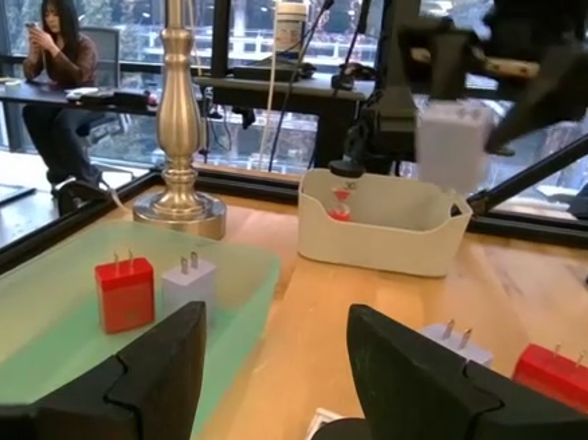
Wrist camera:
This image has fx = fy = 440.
<question>To keep a napkin apart from the red block at (125,277), which side of the photo, left or right, should it be placed on?
A) right
B) left</question>
<answer>A</answer>
<question>When the red block at (125,277) is dragged toward the photo's centre, which side of it leads, left or right?
A) left
B) right</question>
<answer>B</answer>
